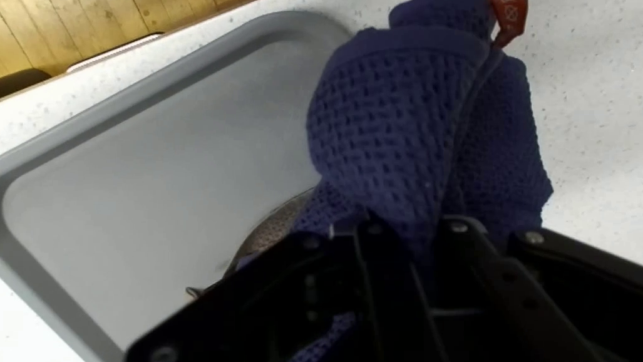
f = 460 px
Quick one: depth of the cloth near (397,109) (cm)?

13.7 cm.

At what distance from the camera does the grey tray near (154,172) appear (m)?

0.333 m.

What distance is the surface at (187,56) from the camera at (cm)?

29.5 cm.

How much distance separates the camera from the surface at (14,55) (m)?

1.057 m.

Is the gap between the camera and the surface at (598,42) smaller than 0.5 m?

Yes.

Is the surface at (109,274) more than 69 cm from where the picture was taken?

No.

